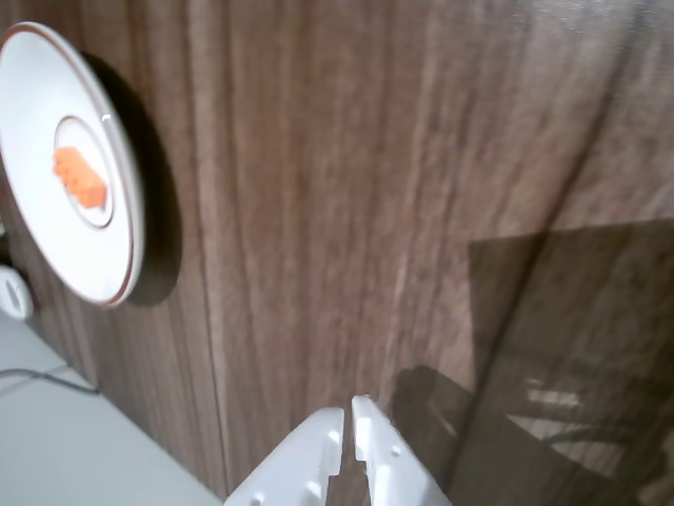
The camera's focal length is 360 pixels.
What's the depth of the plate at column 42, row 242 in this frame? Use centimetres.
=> Close to 26.0 centimetres.
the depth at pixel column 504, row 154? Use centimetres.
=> Maybe 9.3 centimetres.
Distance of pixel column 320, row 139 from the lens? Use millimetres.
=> Maybe 125 millimetres.
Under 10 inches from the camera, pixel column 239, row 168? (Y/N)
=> Y
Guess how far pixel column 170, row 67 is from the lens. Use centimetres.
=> Approximately 15.9 centimetres.
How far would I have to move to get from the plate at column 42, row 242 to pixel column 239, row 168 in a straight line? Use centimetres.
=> About 19.3 centimetres apart.
